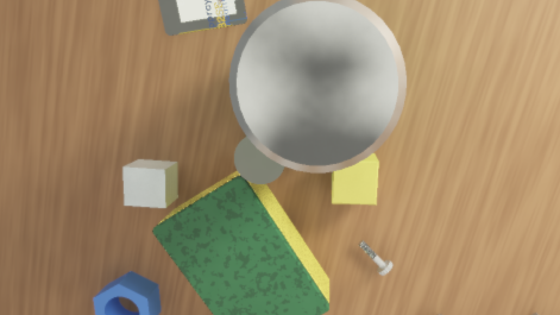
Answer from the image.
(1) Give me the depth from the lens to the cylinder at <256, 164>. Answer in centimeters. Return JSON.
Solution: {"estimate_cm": 25.0}
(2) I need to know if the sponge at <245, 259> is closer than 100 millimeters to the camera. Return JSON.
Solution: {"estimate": false}
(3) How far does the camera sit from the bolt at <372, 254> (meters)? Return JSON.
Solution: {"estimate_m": 0.294}
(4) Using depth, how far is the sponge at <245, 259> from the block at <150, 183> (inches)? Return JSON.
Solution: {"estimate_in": 3.1}
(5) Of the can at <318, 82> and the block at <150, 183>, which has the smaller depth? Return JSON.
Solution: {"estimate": "can"}
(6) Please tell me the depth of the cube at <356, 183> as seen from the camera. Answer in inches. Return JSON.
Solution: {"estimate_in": 10.4}
